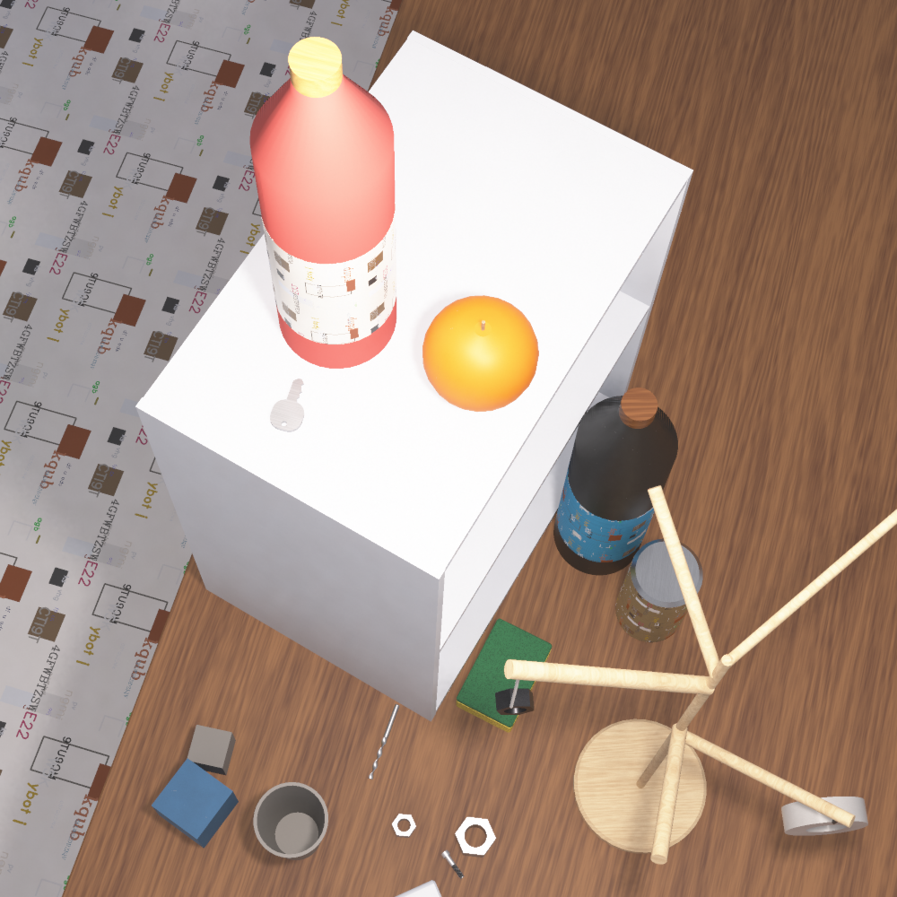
between the cube near (212, 749) and point (510, 35) which is further from camera -> Point (510, 35) is the farther one.
Let me know the depth of the nut near (519, 701). Measure in feet. -> Roughly 4 ft.
How far is the key near (289, 410) from where the picture was taken in feet? -> The depth is 4 ft.
What's the camera's distance to the cup near (291, 821) in feet? -> 5 ft from the camera.
How far into the scene is point (364, 572), counting from the camera in feet? -> Maybe 4 ft.
How far is point (316, 234) from me, looking through this camera in feet? -> 3 ft.
Compute the depth of point (274, 413) in camera coordinates. Measure in feet. -> Its depth is about 4 ft.
Point (602, 771) is how far from the camera in feet? -> The camera is 5 ft from point (602, 771).
